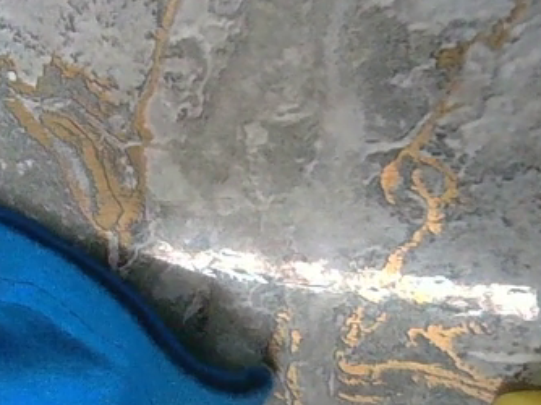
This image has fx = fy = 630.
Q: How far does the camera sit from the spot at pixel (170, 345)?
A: 0.102 m
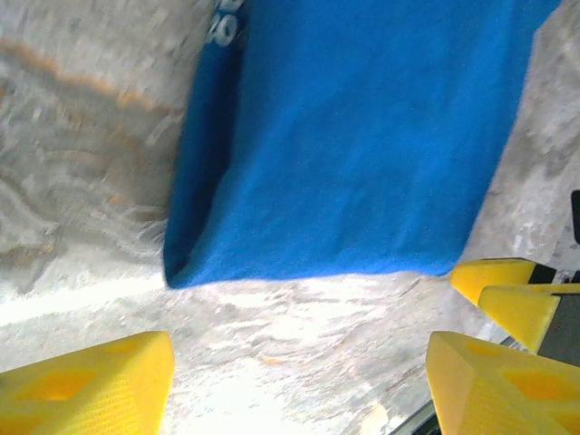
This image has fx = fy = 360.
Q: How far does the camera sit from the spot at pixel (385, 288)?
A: 0.252 m
